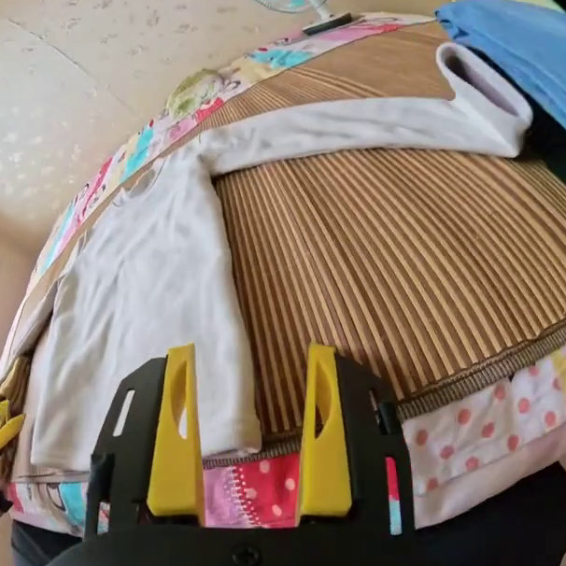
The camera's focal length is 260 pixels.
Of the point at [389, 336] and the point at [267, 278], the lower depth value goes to the point at [389, 336].
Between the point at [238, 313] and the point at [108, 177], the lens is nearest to the point at [238, 313].
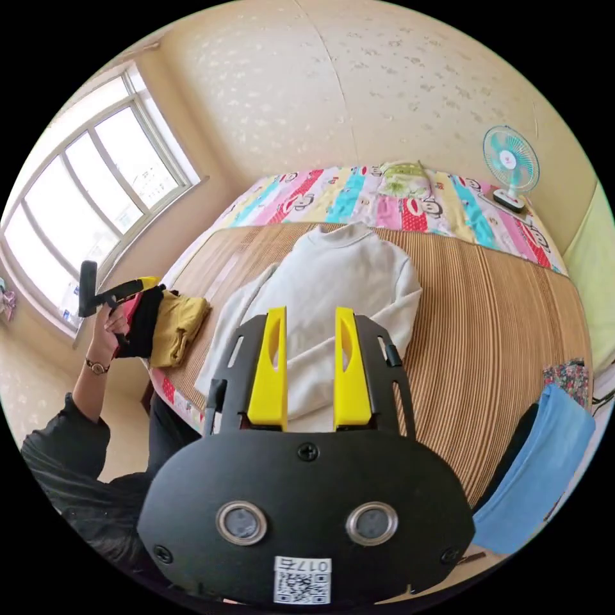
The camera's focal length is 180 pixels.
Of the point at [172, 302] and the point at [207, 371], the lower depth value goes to the point at [207, 371].
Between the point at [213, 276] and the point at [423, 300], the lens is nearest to the point at [423, 300].
